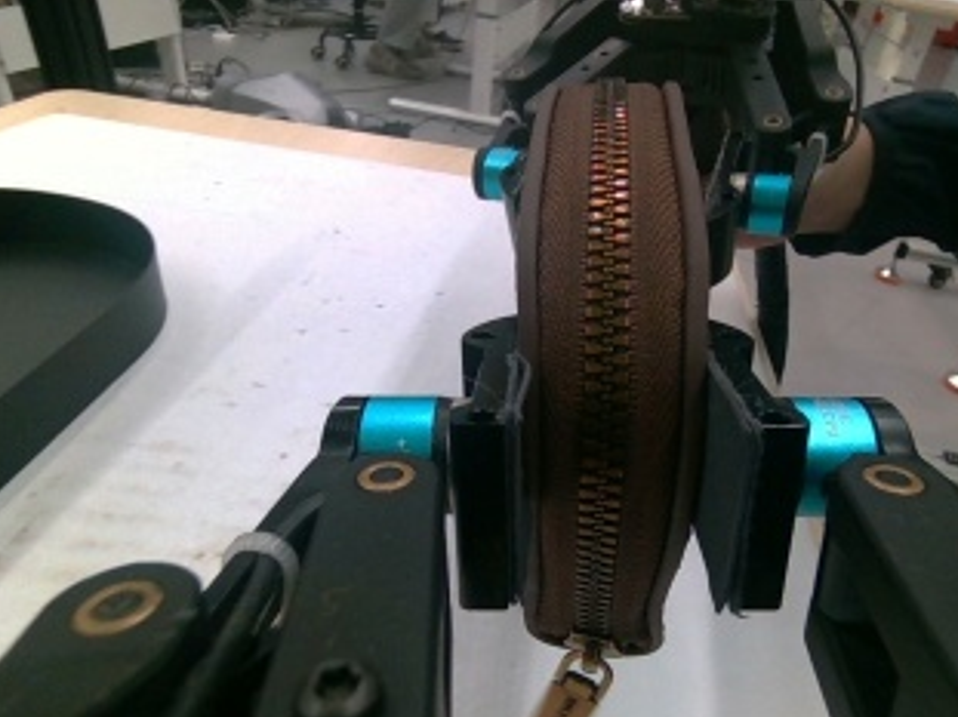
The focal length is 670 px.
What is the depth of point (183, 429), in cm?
25.1
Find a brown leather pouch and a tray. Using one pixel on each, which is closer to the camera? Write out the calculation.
Brown leather pouch: pixel (611, 256), depth ≈ 8.7 cm
Tray: pixel (26, 300), depth ≈ 30.2 cm
Comparison: 8.7 < 30.2
Closer: brown leather pouch
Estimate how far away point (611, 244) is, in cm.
8.8
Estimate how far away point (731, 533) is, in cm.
8.0
